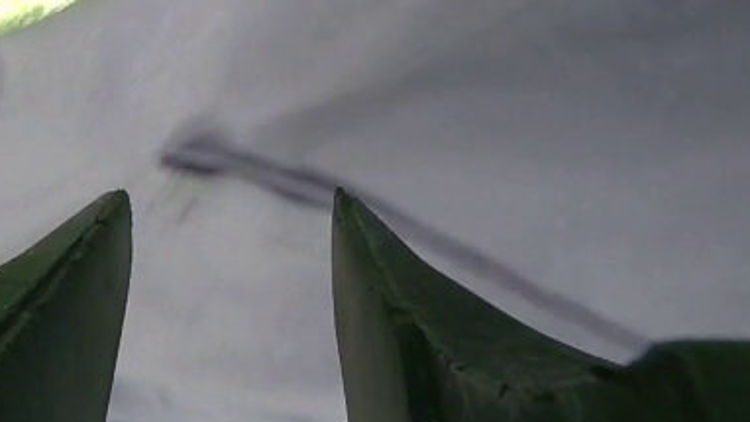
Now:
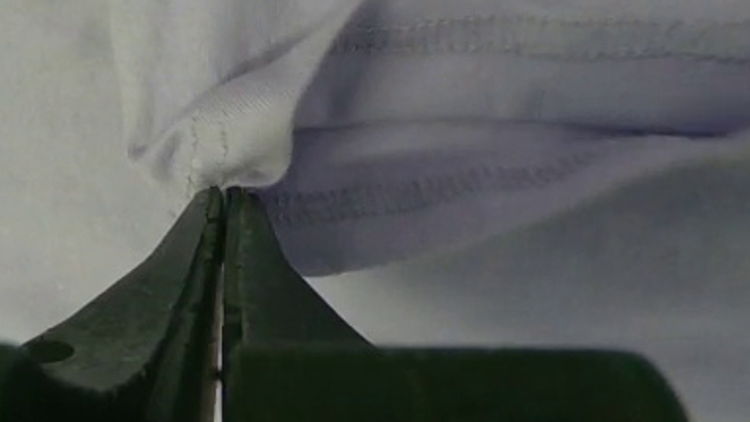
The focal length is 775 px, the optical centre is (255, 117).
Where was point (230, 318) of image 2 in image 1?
on the gripper
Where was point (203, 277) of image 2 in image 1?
on the gripper
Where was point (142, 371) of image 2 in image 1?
on the gripper
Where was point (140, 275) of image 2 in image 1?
on the gripper
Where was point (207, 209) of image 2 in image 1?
on the gripper
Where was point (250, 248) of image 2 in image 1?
on the gripper
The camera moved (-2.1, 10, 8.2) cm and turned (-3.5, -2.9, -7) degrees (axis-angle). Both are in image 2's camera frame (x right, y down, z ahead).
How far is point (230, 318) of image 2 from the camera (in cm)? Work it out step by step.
In image 1: it moves with the camera, so can't triangulate
Estimated depth ≈ 8.8 cm
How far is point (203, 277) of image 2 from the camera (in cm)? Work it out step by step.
In image 1: it moves with the camera, so can't triangulate
Estimated depth ≈ 10.2 cm
